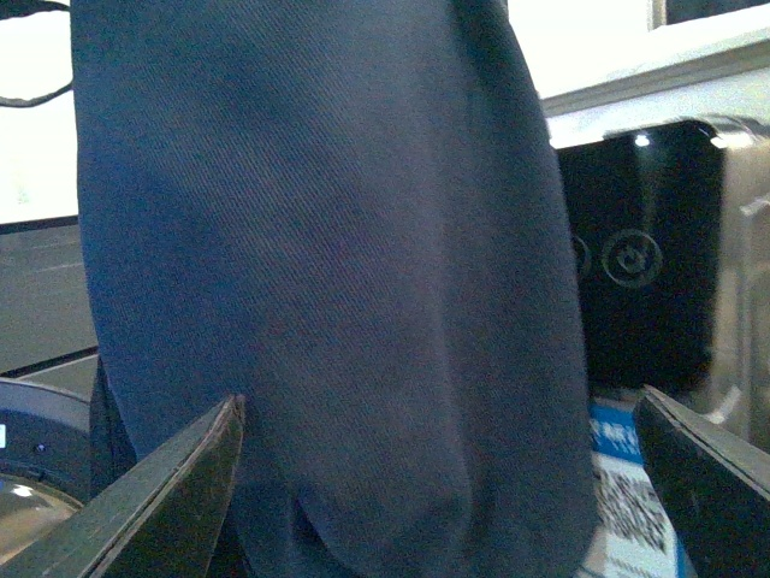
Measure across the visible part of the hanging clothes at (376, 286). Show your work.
True size: about 13.7 cm
Edge pixels: (91, 298), (574, 278)
Size in pixels = sqrt((574 - 91)^2 + (298 - 278)^2) = 483 px
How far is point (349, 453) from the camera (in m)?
0.10
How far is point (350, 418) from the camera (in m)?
0.10
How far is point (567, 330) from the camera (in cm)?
15.3
